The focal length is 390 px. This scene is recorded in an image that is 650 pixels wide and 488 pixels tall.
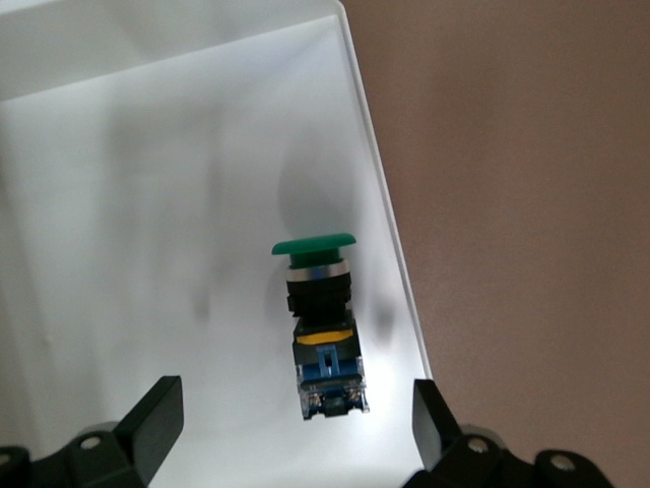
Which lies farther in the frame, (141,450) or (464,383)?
(464,383)

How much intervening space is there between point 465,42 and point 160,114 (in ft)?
0.545

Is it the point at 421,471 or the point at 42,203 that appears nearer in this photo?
the point at 421,471

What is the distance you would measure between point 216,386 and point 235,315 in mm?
40

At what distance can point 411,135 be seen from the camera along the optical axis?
0.213 meters

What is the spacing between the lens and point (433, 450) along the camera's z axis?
0.392 ft

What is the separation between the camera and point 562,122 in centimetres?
21.1

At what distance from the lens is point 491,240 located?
0.216 metres

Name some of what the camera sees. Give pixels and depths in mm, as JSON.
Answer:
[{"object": "button", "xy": [320, 325], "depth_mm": 168}]

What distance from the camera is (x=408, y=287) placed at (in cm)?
21.0

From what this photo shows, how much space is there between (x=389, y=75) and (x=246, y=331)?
0.516 ft

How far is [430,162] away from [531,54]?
0.079 meters

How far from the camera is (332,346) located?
163mm

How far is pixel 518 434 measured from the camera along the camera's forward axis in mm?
224

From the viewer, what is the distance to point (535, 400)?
222 millimetres

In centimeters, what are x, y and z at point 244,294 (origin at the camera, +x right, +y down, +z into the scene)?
(-4.4, 2.6, 20.7)

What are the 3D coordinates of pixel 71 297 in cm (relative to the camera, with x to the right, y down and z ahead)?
(-13.7, 2.8, 20.9)

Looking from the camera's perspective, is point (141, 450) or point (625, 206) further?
point (625, 206)
